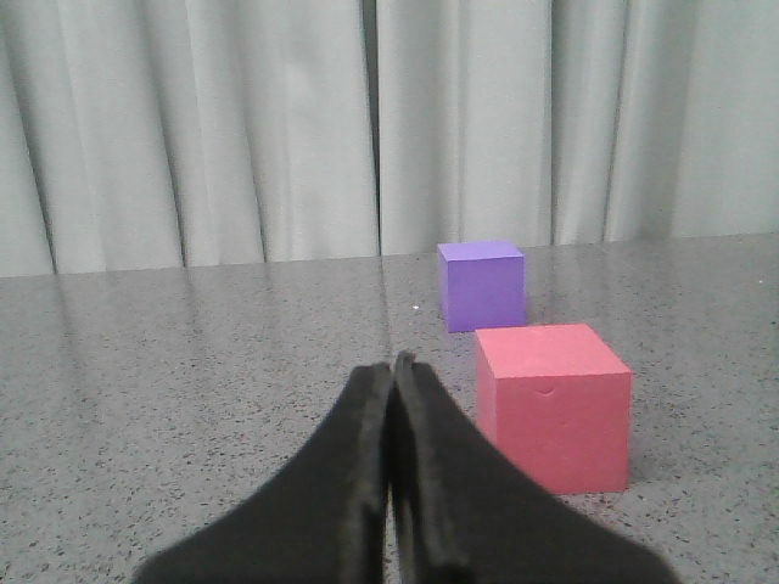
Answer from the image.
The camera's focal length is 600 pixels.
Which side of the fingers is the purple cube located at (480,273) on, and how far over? 0.075 metres right
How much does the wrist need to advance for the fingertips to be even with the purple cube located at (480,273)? 0.336 metres
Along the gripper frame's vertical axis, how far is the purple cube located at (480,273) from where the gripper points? 0.095 metres down
